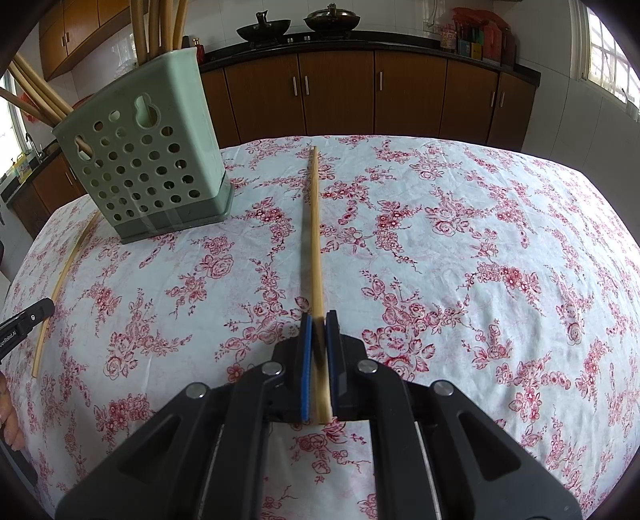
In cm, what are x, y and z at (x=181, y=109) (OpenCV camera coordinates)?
(-8.6, -9.5, 11.5)

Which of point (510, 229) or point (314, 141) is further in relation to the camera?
point (314, 141)

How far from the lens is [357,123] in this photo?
1.159 m

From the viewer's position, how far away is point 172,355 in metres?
0.118

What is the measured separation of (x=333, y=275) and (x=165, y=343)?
4.46 inches

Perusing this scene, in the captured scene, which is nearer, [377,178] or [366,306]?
[366,306]

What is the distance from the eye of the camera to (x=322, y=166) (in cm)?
23.3

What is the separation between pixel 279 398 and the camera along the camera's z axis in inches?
2.66

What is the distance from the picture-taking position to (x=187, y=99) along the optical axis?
11.6cm

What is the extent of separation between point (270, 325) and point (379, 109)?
51.76 inches

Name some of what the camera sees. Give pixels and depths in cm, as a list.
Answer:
- holder (152, 160): 13.6 cm

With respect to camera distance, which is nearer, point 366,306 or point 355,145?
point 366,306

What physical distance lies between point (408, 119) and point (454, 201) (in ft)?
4.067

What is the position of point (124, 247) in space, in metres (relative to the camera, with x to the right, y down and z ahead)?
(-0.189, -0.014, 0.184)

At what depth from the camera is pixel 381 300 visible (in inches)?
5.31

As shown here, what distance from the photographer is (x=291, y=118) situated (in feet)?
3.679

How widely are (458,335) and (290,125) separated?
1.303m

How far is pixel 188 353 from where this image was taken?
0.389ft
